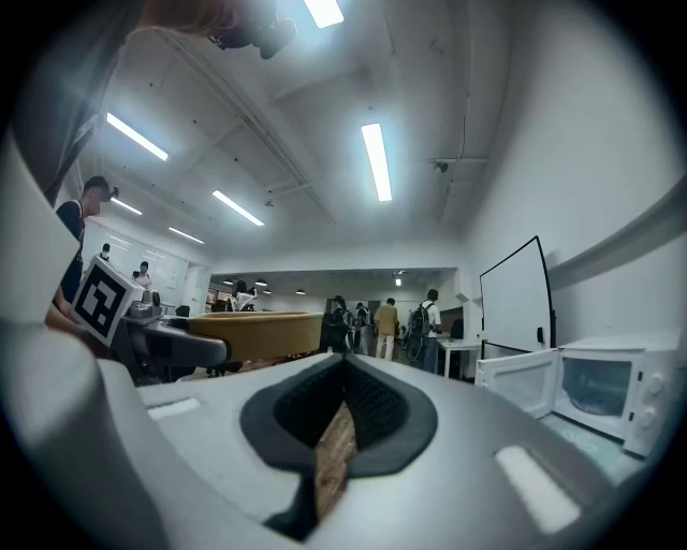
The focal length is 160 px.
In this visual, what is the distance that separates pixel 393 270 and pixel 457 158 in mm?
2337

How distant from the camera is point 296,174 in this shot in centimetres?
255.2

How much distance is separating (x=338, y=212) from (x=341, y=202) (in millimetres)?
358

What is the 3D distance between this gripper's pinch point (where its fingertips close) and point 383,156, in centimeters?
212.2

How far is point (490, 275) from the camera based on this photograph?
1.643 m

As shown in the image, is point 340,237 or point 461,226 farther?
point 340,237

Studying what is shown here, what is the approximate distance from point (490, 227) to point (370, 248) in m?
2.320

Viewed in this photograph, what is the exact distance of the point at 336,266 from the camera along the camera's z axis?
12.344ft

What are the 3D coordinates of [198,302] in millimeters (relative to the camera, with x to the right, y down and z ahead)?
(-5928, 1150, 5246)

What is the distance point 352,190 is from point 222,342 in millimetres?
3291

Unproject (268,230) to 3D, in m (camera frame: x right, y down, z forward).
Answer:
(-2.407, -1.404, 4.851)

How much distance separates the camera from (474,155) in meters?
1.533

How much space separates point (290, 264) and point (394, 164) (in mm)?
3332

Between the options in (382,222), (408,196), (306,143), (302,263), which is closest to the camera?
(306,143)

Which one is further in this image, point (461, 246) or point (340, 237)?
point (340, 237)

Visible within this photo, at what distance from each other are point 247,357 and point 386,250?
3.519 meters

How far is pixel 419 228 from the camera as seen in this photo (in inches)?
130.51

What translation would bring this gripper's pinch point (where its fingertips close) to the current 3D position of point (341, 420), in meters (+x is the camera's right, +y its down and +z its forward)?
(-0.016, 1.641, 1.395)

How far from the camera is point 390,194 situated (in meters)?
2.229

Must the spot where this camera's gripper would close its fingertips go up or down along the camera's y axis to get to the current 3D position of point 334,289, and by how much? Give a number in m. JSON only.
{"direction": "down", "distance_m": 0.508}

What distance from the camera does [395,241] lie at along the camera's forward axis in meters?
3.436

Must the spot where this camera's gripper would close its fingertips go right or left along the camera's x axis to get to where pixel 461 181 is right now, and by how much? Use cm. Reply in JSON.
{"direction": "right", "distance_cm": 181.3}

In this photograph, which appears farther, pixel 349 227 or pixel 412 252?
pixel 349 227

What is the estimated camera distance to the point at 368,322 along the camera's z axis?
492.9 cm

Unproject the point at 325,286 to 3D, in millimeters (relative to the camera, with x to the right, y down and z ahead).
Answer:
(-671, 451, 5962)

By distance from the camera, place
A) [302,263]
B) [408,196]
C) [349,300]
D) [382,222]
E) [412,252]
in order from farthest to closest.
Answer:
1. [349,300]
2. [302,263]
3. [382,222]
4. [412,252]
5. [408,196]

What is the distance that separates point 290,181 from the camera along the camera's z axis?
9.891 feet
